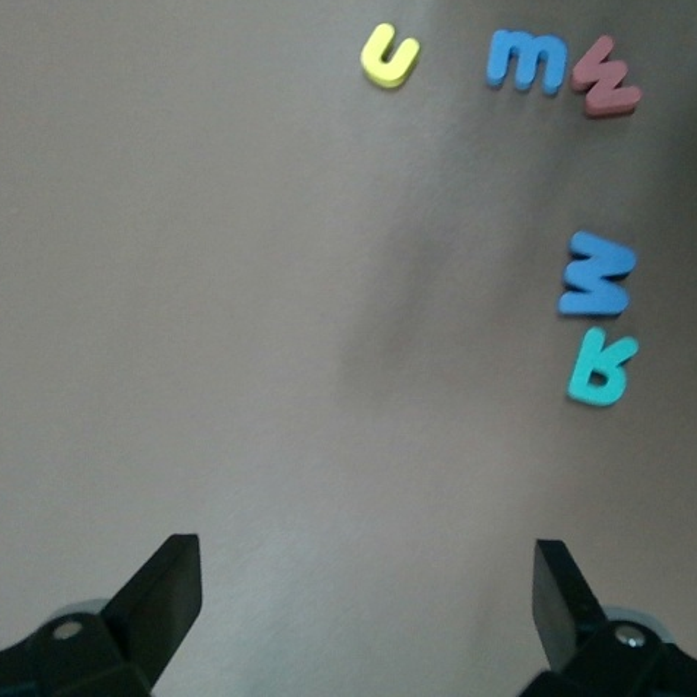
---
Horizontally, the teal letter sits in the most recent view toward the right.
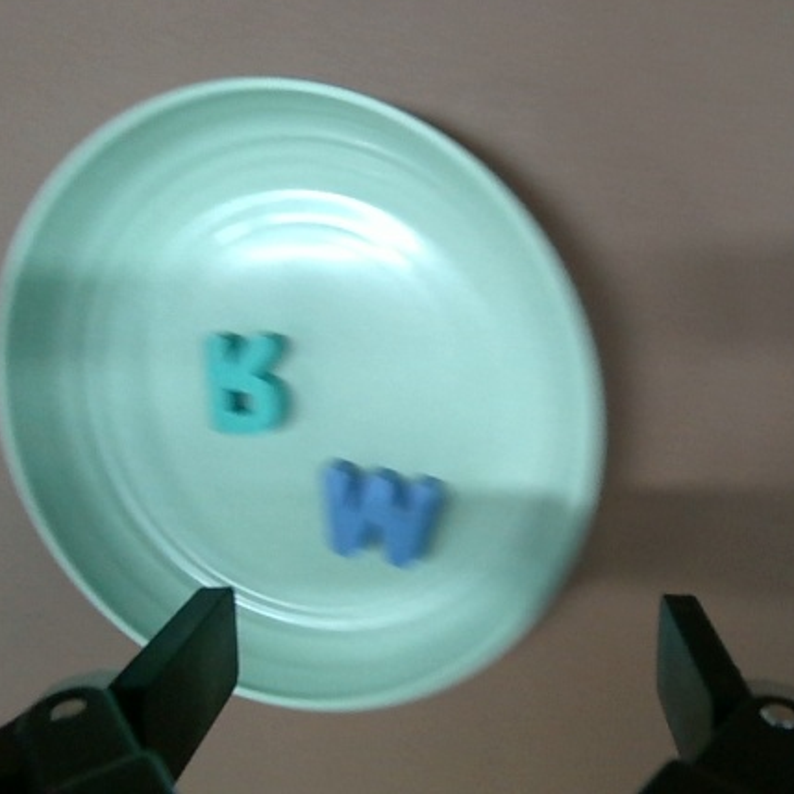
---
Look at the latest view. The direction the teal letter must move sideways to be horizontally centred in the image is right.
